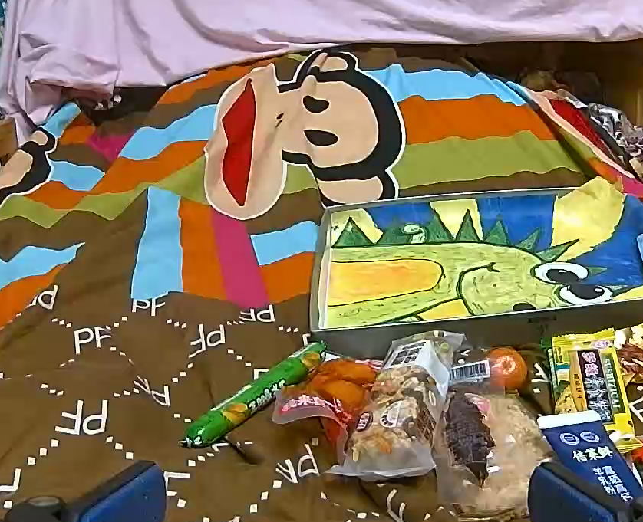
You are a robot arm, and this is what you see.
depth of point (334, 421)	0.314 meters
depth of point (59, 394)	0.330 meters
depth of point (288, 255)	0.593 meters
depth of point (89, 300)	0.459 meters
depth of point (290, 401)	0.322 meters
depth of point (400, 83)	0.842 meters
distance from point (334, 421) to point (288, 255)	0.298 meters
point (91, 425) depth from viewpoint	0.318 meters
